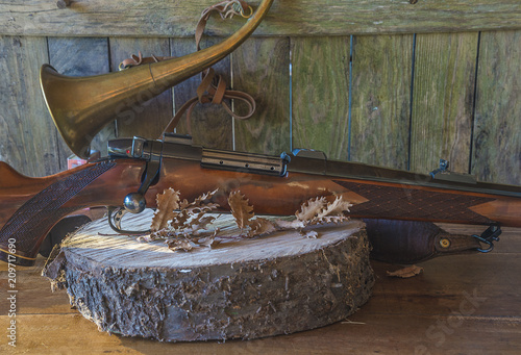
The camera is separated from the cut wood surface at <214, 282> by 60.7 cm.
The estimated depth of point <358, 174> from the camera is 70.4 cm.
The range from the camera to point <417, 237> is 75.6 cm.
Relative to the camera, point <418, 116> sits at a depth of 88.0 cm.
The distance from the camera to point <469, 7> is 83.0 cm.
